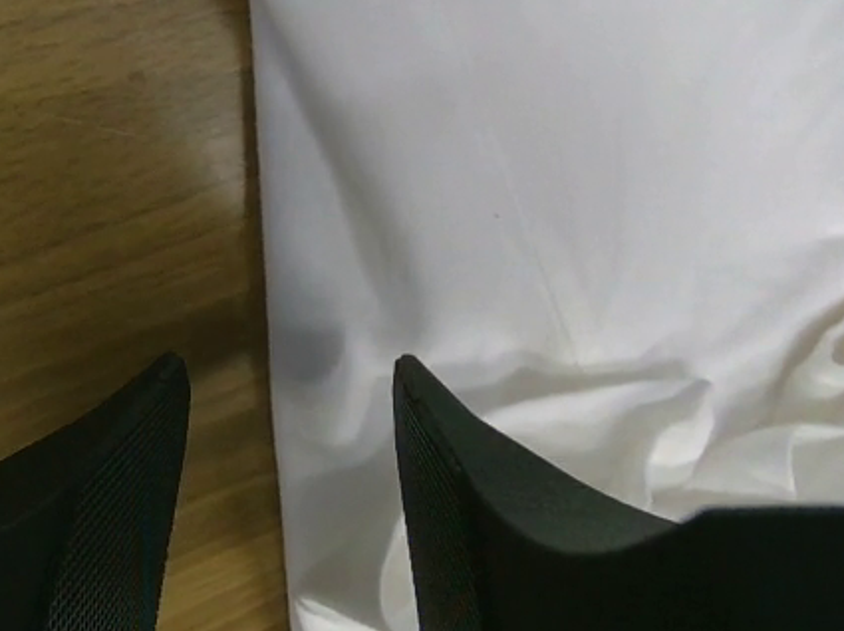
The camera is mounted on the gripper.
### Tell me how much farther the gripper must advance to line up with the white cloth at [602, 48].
0.060 meters.

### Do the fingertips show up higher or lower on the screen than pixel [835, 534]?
Higher.

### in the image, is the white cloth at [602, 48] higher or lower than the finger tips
Higher.

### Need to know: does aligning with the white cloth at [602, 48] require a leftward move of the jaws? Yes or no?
No.

